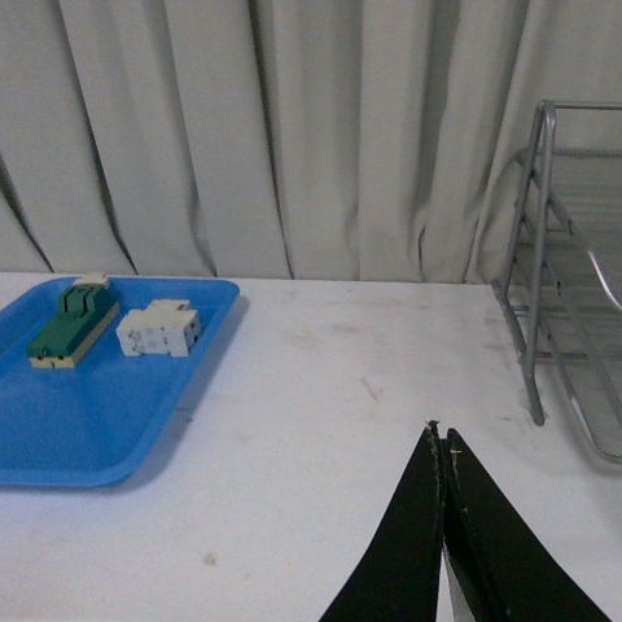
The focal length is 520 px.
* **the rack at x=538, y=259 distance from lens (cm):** 49.3
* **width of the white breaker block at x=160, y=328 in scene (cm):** 8.7
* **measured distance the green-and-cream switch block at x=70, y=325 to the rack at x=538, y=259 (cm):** 50.7
